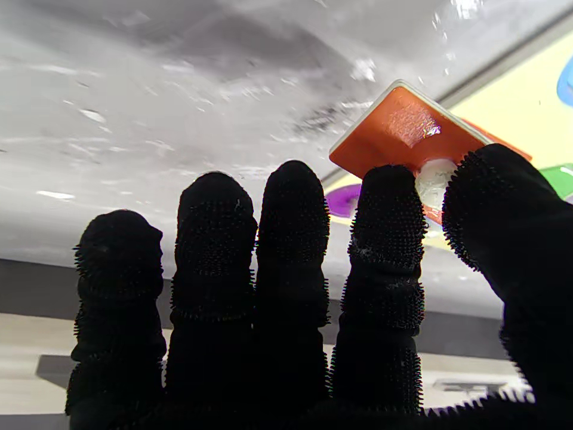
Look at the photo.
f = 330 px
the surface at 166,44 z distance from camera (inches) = 4.0
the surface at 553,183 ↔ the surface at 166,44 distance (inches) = 7.7
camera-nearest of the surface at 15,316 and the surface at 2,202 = surface at 2,202
